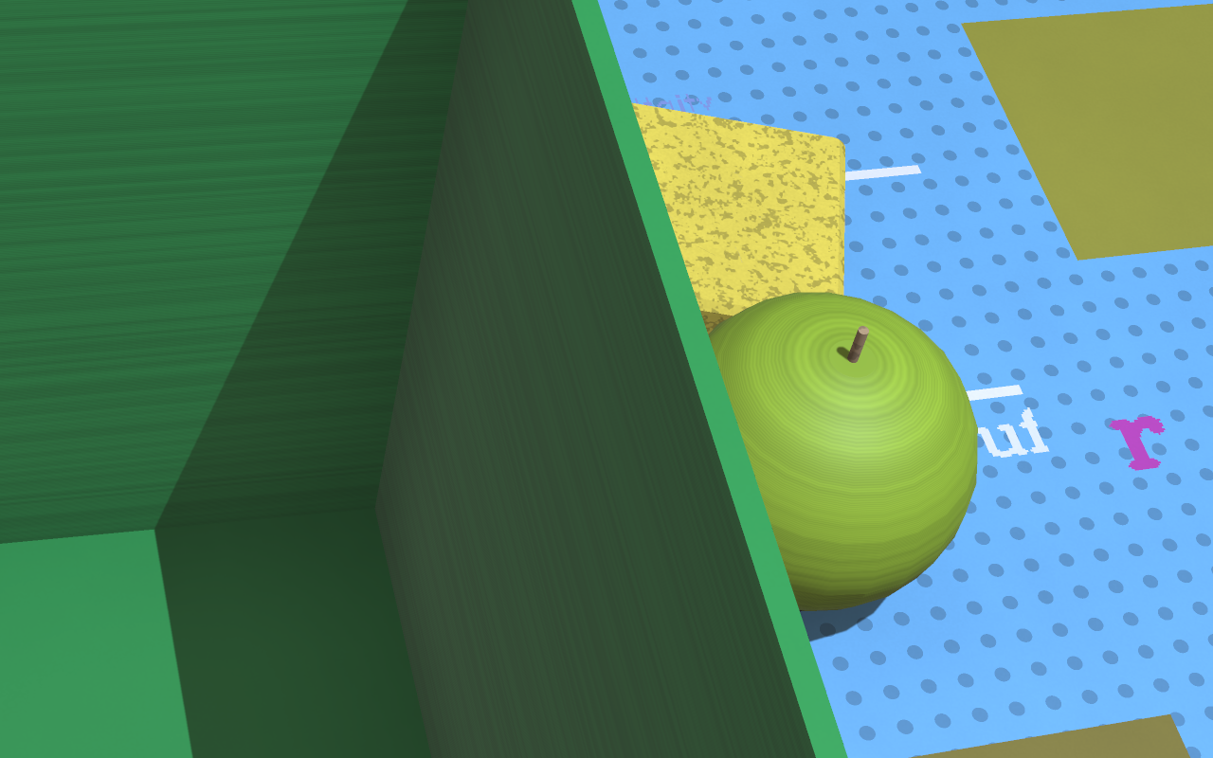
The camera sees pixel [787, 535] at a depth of 61.1 centimetres.
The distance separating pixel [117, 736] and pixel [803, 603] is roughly 15.8 centimetres.
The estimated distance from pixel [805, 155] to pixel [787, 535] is 13.0 centimetres.
